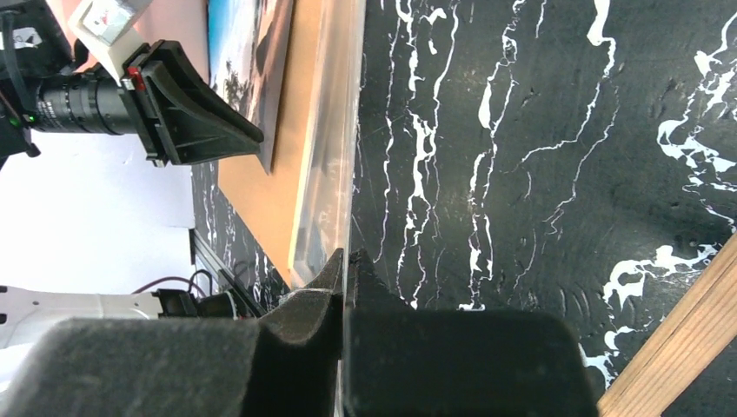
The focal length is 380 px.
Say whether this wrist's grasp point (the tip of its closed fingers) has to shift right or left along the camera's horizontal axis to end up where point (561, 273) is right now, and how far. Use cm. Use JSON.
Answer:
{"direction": "right", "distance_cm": 11.7}

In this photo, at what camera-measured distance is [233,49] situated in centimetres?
54.3

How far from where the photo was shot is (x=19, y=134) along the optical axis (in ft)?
1.05

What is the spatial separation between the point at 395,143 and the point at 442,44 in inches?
3.28

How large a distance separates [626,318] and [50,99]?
46.4cm

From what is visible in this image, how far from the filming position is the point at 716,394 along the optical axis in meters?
0.17

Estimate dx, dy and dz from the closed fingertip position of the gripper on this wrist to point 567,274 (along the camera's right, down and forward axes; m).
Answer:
(0.120, 0.018, 0.062)

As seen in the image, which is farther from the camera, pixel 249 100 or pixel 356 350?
pixel 249 100

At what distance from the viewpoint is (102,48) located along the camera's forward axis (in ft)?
0.95

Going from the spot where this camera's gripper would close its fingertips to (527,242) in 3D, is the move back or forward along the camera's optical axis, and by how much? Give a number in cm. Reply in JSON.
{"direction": "forward", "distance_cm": 7.9}

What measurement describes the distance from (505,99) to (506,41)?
0.03 m

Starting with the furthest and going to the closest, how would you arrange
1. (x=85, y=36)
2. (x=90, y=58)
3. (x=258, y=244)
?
1. (x=258, y=244)
2. (x=90, y=58)
3. (x=85, y=36)

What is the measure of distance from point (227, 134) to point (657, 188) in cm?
34.2

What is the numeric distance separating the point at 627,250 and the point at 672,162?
0.05m

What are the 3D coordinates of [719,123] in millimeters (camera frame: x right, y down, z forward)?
(144, -37, 154)

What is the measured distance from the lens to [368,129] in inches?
13.10

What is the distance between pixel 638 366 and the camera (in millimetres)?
187

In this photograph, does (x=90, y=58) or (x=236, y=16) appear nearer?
(x=90, y=58)

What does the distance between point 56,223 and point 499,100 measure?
0.87 m

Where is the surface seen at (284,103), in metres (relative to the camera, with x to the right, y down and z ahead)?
(-0.099, -0.128, 0.442)

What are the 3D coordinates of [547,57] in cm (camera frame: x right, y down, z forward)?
(9.8, -8.4, 20.4)

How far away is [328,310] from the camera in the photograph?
0.08 m

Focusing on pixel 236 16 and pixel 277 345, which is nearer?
pixel 277 345

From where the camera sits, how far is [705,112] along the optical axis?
0.16 metres

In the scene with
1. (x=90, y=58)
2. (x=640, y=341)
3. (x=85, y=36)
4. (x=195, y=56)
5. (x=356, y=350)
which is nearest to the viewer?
(x=356, y=350)

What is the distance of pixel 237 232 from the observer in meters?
0.65

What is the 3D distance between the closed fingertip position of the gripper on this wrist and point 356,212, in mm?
215
